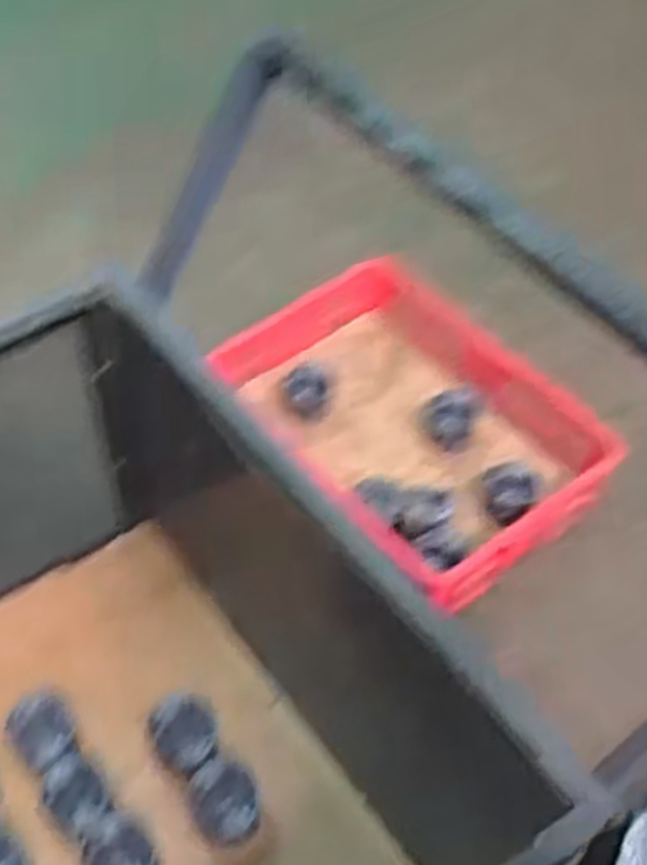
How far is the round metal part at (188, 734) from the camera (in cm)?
130.9
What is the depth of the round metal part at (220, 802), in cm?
126.1
